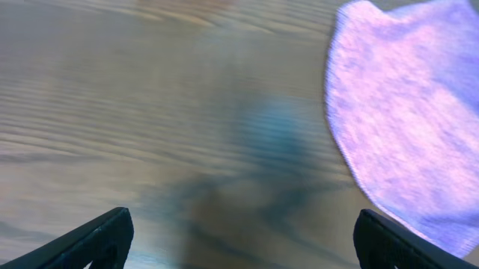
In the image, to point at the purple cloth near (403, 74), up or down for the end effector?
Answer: Up.
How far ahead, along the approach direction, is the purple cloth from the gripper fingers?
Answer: 8.6 inches.
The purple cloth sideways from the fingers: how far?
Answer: Right: 7.5 inches.
